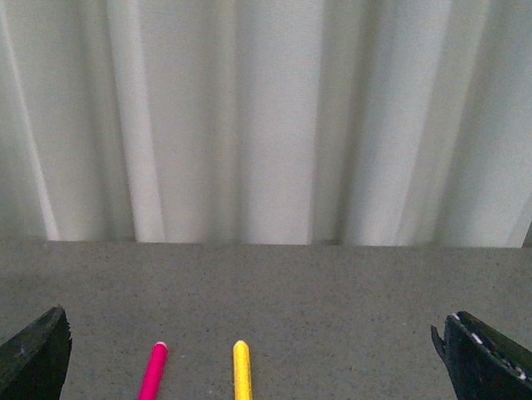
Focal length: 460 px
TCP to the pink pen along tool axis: 22.4 centimeters
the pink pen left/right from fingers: left by 6.3 centimeters
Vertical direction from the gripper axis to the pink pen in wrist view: down
